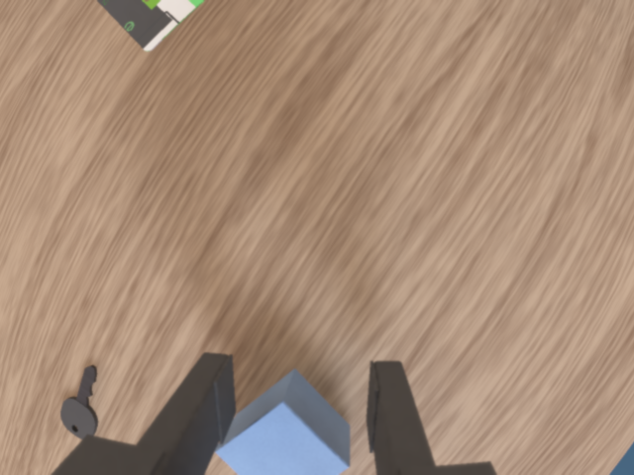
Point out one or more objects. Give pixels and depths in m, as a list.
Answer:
- key (81,407): 0.161 m
- cube (287,433): 0.123 m

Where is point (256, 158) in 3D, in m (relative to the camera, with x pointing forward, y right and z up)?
(0.156, -0.023, 0.030)

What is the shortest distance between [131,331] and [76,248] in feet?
0.145

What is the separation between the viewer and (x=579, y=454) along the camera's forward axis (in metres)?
0.147

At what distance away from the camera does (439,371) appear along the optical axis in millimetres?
152

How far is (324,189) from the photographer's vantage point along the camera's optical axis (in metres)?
0.154

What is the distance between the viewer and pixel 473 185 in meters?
0.150

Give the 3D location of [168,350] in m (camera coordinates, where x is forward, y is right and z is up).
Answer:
(0.160, -0.062, -0.047)

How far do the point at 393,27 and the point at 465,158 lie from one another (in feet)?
0.200

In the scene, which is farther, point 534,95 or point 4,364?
point 4,364

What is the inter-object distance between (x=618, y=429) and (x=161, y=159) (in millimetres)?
242

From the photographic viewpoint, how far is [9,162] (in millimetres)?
165

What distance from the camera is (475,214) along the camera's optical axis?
0.492 feet

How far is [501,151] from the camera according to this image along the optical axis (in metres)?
0.149

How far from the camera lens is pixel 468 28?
0.148 metres

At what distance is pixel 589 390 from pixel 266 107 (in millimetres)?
184
